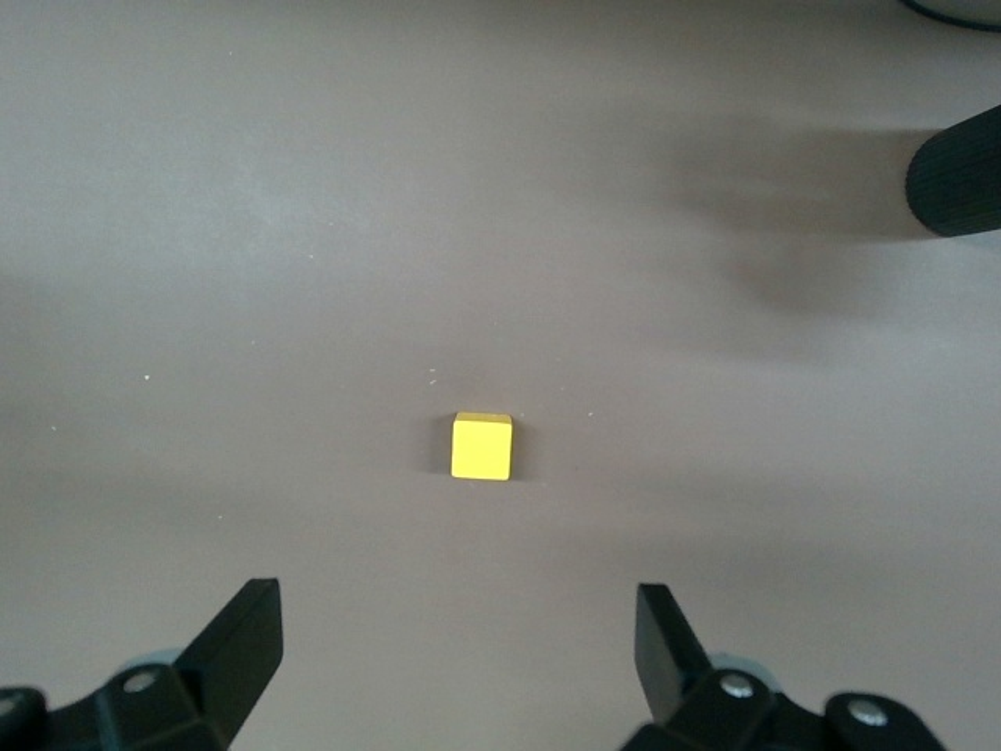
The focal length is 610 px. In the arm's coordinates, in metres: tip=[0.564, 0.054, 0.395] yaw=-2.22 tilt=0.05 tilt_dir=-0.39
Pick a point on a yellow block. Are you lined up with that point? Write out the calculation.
Yellow block: at (480, 437)
Where the gripper would land: (493, 415)
Error right in the picture ≈ -0.011 m
Error up in the picture ≈ -0.016 m
Picture right, in the arm's axes = (cos(yaw), sin(yaw)) = (cos(-2.22), sin(-2.22)) = (-0.605, -0.797)
Picture up, in the arm's axes = (-sin(yaw), cos(yaw)) = (0.797, -0.605)
Move = error right × picture right + error up × picture up = -0.011 × (-0.605, -0.797) + (-0.016) × (0.797, -0.605) = (-0.006, 0.018) m
Target = tip + move = (0.564, 0.054) + (-0.006, 0.018) = (0.558, 0.072) m
Length of the move = √((-0.006)² + 0.018²) = 0.019 m
Lined up (within 0.02 m)? 0.019 < 0.02, so yes
